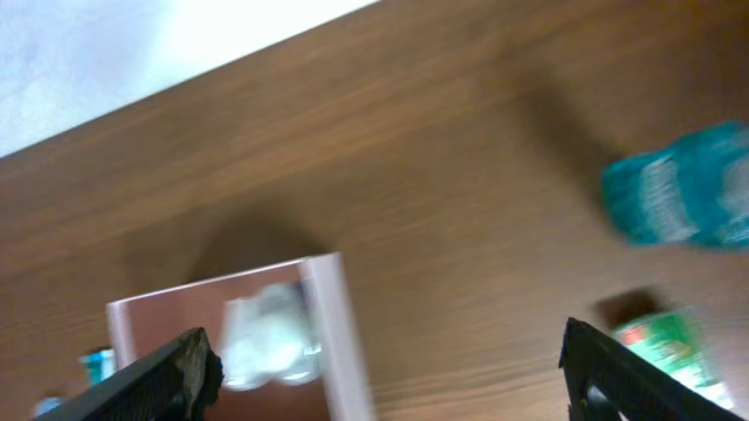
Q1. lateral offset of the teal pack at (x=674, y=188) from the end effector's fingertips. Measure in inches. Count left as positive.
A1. -7.9

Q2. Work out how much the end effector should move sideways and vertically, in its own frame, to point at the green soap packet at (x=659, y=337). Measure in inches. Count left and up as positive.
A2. (-9.5, -6.2)

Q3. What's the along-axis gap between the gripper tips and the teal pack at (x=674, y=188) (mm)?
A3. 163

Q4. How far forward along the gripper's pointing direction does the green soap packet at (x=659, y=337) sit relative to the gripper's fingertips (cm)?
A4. 17.2

